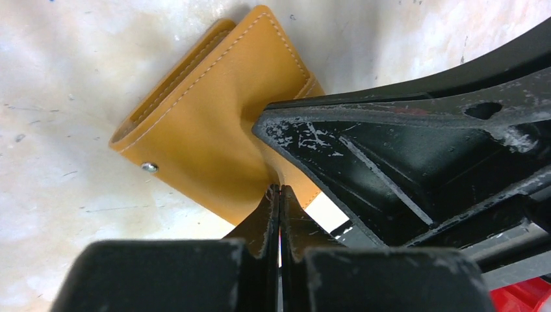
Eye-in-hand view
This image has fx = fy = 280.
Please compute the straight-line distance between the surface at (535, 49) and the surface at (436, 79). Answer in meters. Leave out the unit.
0.029

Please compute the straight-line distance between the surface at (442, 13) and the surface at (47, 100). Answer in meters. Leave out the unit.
0.219

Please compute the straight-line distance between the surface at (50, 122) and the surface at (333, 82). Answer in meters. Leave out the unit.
0.132

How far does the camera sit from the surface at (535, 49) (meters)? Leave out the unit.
0.091

